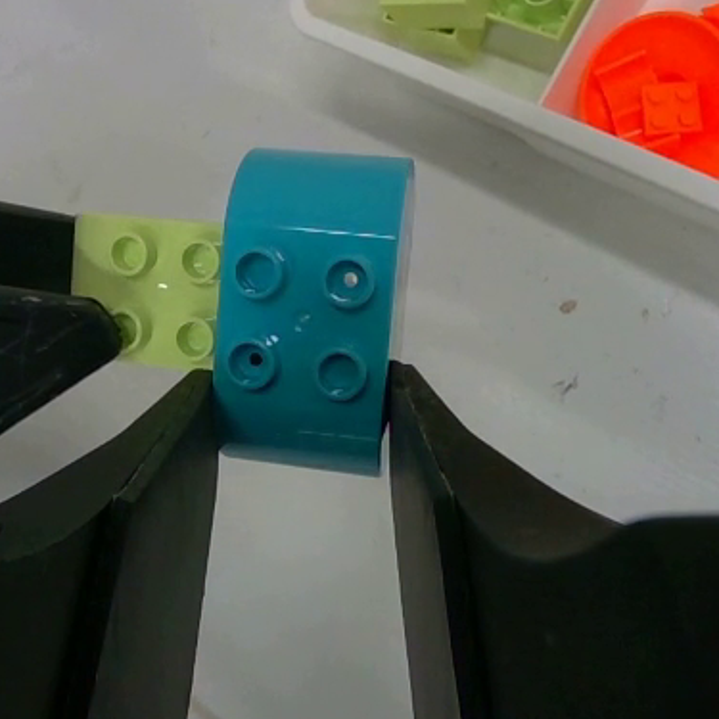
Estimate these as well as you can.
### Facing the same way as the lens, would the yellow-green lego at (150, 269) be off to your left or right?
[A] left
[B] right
[A]

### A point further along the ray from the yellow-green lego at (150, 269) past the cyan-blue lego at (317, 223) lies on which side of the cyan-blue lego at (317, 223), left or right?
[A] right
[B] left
[A]

